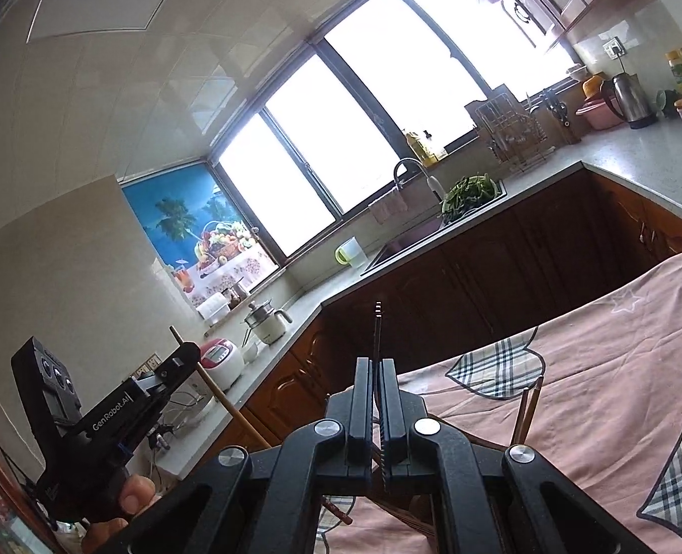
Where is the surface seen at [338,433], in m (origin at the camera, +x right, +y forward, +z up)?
(-0.001, 0.078, -0.043)

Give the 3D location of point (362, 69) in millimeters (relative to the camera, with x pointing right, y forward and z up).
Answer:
(110, 1702, 1368)

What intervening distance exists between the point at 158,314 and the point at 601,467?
1858 mm

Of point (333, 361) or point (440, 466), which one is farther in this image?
point (333, 361)

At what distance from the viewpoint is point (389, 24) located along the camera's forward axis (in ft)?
4.86

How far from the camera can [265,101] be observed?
2.03 meters

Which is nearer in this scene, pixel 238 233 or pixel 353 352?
pixel 353 352

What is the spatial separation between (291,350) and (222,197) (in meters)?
1.62

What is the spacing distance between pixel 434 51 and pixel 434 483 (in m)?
2.08

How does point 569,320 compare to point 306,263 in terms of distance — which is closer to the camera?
point 569,320

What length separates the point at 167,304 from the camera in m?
1.59

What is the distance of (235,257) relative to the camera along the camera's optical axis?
7.466 ft

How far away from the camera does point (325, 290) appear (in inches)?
74.06

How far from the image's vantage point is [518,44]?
3.916 ft

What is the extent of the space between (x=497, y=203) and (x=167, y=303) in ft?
5.76

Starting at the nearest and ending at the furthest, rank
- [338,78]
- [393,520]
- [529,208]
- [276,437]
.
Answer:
1. [393,520]
2. [529,208]
3. [276,437]
4. [338,78]

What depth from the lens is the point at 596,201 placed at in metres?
0.86

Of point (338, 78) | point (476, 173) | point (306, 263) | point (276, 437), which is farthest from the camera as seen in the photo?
point (306, 263)

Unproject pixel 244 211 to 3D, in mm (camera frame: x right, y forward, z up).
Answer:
(-825, 2514, 552)

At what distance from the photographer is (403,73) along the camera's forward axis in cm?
161.5

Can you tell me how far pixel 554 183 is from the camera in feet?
3.04

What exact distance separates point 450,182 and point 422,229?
0.33m

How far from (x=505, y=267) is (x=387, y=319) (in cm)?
64.0
